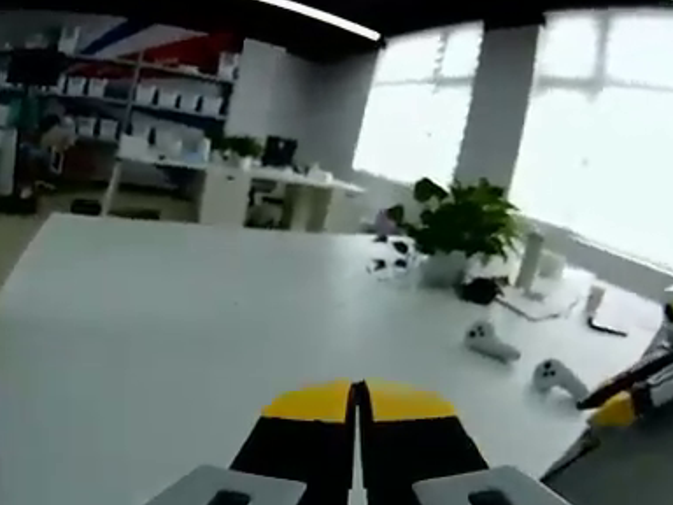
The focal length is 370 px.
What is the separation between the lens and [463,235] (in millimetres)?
1058

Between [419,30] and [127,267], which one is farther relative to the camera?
[419,30]

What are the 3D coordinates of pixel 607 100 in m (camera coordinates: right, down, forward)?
(1.855, -0.988, 1.880)

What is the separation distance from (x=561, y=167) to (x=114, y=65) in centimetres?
545.2

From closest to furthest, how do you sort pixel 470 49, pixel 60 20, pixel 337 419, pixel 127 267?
pixel 337 419
pixel 127 267
pixel 470 49
pixel 60 20

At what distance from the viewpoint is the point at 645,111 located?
1649 mm

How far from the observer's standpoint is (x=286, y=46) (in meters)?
5.19

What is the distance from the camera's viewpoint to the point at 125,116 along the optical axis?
4.20m

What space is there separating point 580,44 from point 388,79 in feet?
7.88

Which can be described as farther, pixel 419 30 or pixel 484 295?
pixel 419 30

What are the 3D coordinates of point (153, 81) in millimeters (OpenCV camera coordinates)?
(-2615, -2322, 4356)

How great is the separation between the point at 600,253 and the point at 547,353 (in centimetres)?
175.6

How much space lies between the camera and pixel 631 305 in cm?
124.8

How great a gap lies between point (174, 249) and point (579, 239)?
7.846 ft

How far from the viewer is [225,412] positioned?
17.23 inches

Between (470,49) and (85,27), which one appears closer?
(470,49)

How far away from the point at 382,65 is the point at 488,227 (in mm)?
3721

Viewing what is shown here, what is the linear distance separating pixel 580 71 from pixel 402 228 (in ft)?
7.13

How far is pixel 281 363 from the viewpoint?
579 mm

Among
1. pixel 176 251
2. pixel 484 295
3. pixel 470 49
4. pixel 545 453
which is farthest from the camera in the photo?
pixel 470 49

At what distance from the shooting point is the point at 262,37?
498.4 cm

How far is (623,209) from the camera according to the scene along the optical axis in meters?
1.87

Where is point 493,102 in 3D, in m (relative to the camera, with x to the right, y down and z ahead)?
(1.287, -1.206, 2.667)
